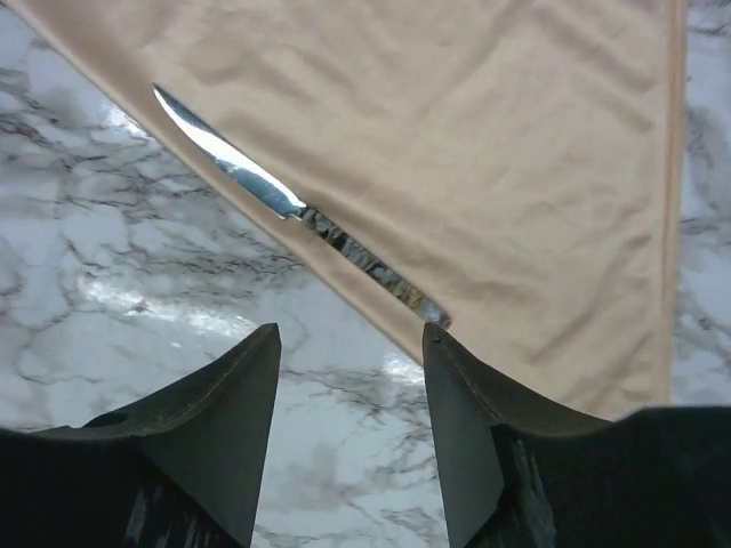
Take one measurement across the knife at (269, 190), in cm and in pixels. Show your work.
True size ≈ 22.6 cm
Opposite edges: (162, 107), (445, 328)
Apparent size = √((445 − 162)² + (328 − 107)²) = 359 px
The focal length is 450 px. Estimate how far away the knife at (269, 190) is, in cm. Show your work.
Distance from the camera = focal length × true size / apparent size = 450 × 22.6 / 359 = 28.3 cm
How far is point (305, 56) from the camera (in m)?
0.273
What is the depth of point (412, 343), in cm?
29.9
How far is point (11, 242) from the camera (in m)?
0.284
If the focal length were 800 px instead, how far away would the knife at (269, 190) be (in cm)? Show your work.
Distance from the camera = focal length × true size / apparent size = 800 × 22.6 / 359 = 50.4 cm
